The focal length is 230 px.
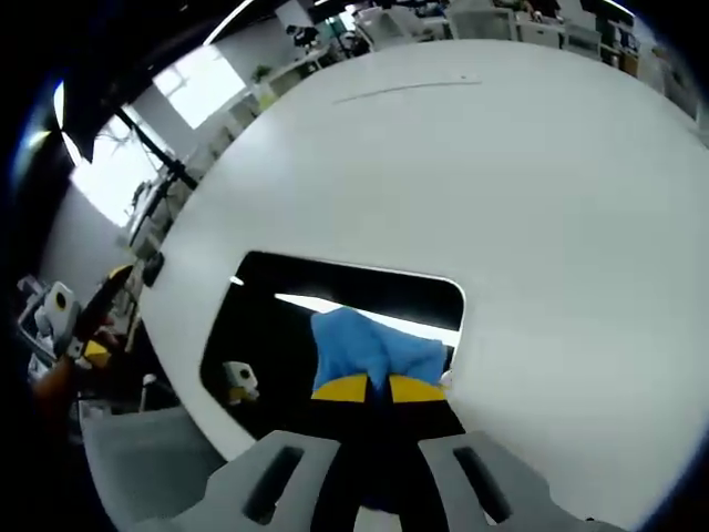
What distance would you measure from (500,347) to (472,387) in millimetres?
28

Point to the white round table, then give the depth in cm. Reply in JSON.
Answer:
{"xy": [499, 166], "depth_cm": 17.2}

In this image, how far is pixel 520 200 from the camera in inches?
5.91

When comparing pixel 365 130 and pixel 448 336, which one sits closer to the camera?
pixel 448 336

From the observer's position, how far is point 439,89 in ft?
0.930

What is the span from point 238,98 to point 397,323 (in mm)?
4919

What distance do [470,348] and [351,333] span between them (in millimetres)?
69

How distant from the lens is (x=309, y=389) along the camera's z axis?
0.461 ft

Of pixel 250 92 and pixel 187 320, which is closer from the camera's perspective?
pixel 187 320

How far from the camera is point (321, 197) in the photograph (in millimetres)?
237

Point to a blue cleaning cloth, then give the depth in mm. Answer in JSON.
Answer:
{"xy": [371, 346], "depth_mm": 111}

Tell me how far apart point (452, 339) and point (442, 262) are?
54 millimetres

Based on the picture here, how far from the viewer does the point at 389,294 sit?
0.498ft

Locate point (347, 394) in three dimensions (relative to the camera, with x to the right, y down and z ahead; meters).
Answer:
(-0.008, 0.051, 0.087)

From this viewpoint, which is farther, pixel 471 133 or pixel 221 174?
pixel 221 174

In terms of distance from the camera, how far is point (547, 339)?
104mm

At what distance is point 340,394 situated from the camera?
8.7 cm

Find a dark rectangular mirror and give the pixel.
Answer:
(277, 344)

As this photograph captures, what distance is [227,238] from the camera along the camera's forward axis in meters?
0.285

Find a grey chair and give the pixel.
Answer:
(143,456)

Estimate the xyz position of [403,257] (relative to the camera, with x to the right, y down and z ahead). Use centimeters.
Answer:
(2.6, -1.0, 16.6)
